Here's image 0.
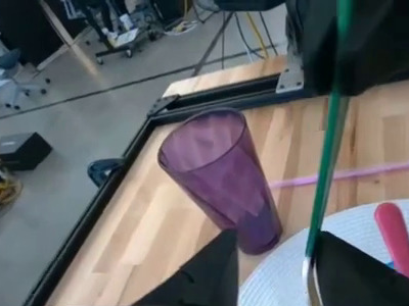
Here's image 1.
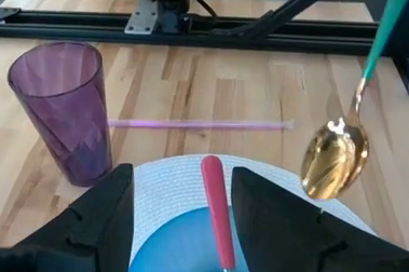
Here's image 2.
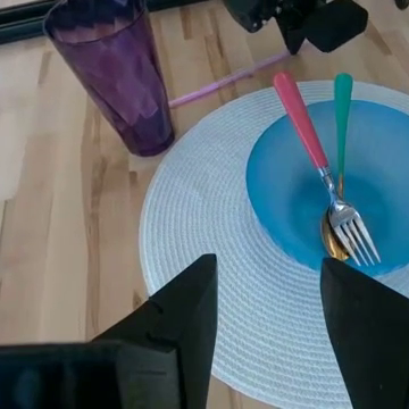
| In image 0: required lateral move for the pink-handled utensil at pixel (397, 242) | right |
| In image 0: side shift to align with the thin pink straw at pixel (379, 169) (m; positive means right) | 0.149 |
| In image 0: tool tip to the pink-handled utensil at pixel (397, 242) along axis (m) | 0.117 |
